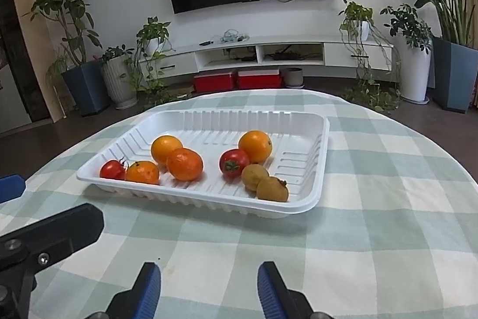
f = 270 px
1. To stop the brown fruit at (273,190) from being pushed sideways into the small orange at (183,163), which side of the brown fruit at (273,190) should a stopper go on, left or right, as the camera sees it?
Left
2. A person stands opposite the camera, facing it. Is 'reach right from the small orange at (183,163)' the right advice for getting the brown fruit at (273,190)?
No
